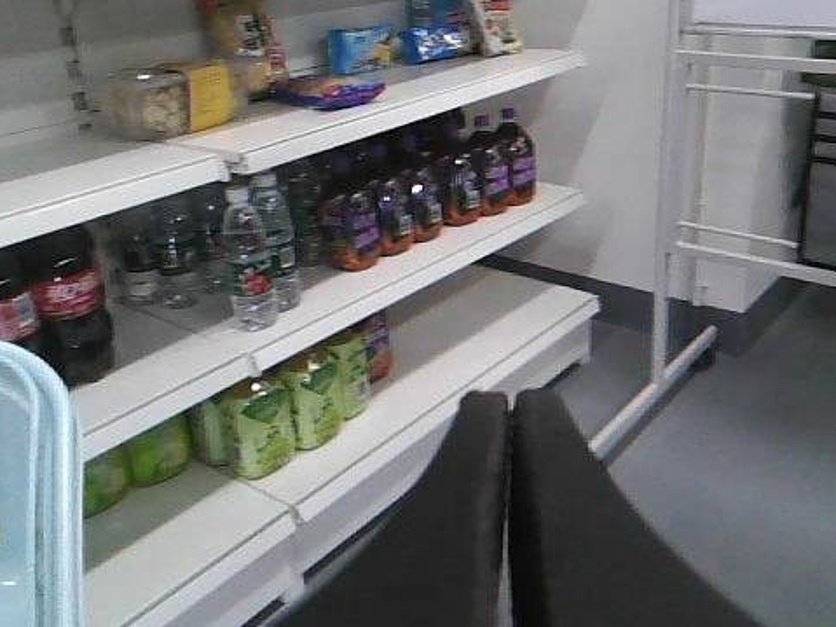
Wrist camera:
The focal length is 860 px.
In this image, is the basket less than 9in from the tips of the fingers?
Nope.
